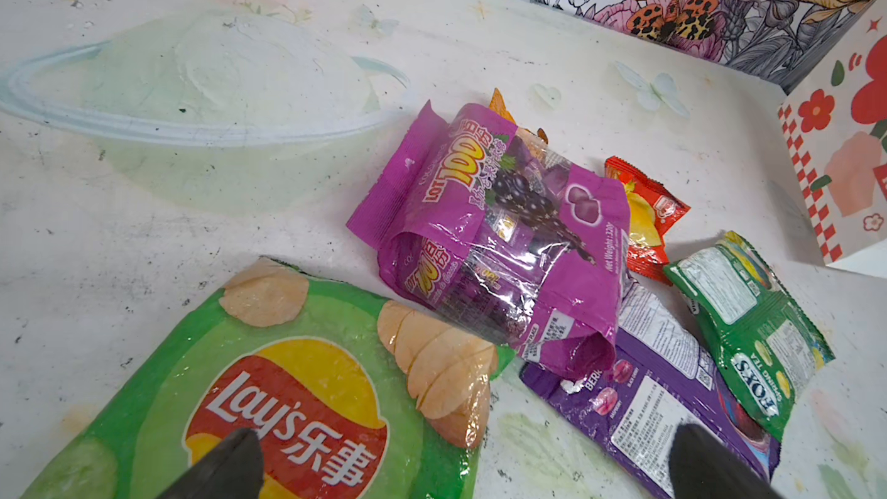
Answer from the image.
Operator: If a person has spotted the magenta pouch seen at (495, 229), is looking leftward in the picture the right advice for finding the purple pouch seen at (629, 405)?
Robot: No.
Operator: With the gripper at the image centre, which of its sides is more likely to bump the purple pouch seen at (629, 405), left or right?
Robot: Right.
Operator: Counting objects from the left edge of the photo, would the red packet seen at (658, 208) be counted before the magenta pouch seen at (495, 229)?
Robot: No.
